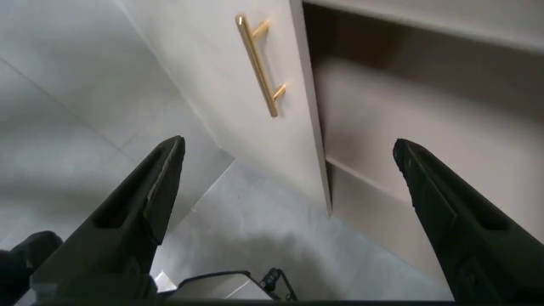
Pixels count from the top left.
farther target (the spot at x=434, y=271, the spot at x=472, y=176) = the spot at x=434, y=271
the spot at x=472, y=176–the spot at x=434, y=271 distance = 33.0 centimeters
